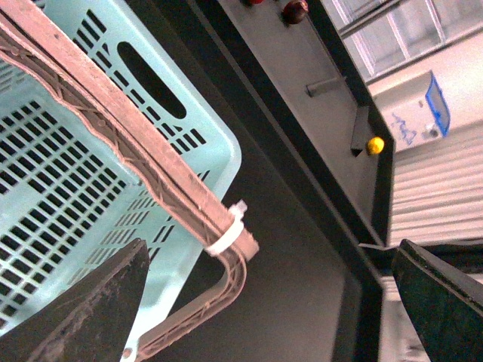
Estimate how far the handle at (189,219) sits to the left or right of the gripper tips. Don't guess: give 'none' if it isn't shown.
1.5 inches to the left
